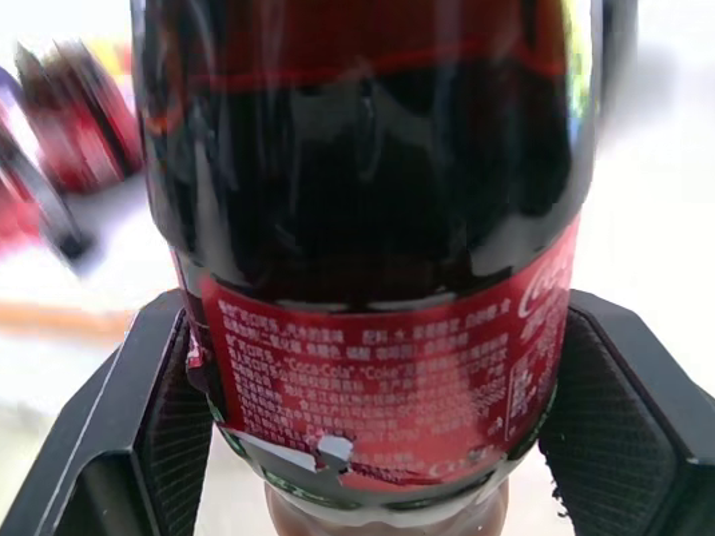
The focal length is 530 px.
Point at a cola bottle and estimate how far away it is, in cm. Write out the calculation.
Pixel: (332, 374)
Edges: (177, 267), (569, 267)
Apparent size = 569 - 177 = 392 px
Actual size ~ 4.4 cm
Distance from the camera = focal length * actual size / apparent size = 530 * 4.4 / 392 = 5.9 cm
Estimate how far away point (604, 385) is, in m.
0.066
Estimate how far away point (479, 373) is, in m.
0.057
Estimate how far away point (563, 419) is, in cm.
7.4
